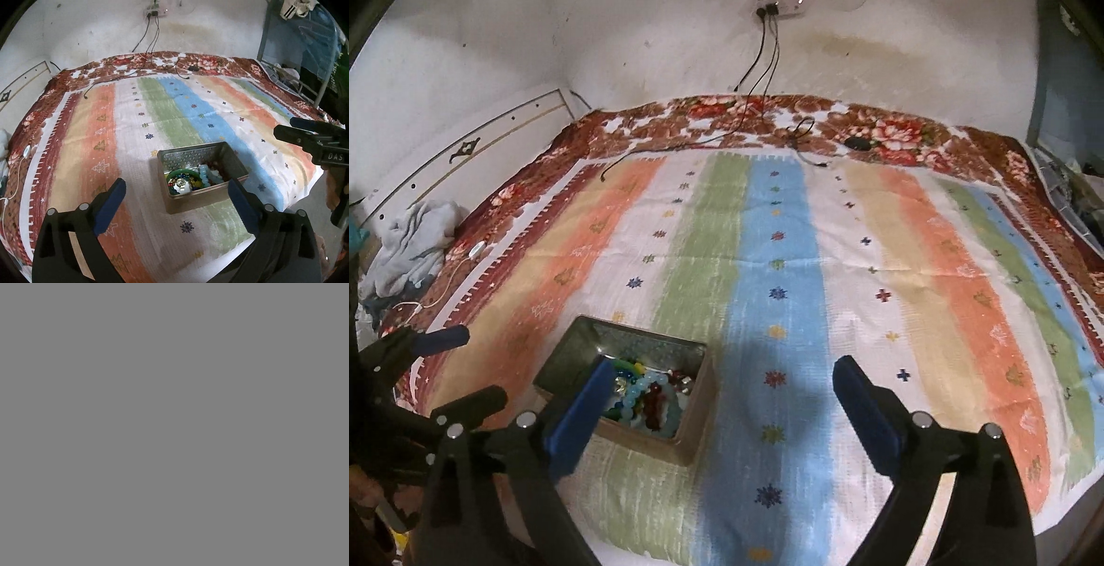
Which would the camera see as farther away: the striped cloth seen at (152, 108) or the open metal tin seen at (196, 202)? The striped cloth.
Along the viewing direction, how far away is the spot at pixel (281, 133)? Roughly 4.7 inches.
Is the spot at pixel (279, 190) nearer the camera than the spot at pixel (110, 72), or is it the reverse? The spot at pixel (279, 190).
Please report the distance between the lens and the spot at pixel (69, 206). Roughly 7.0 inches.
